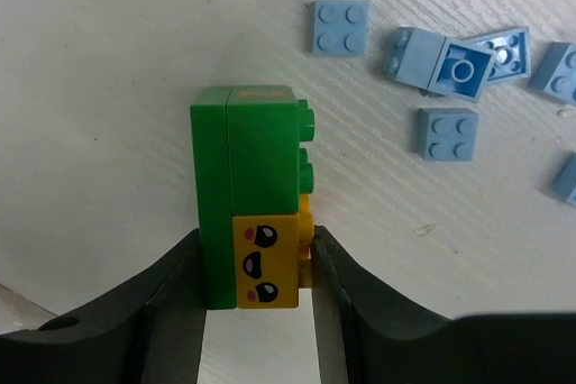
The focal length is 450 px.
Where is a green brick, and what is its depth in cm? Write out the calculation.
Location: (267, 120)
Edge pixels: (229, 151), (299, 151)
Apparent span = 299 - 229 = 70 px
Actual span ≈ 1.8 cm
Distance from the camera = focal length × actual span / apparent span = 450 × 1.8 / 70 = 11.6 cm
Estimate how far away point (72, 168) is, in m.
0.157
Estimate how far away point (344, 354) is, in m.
0.070
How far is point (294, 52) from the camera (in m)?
0.143
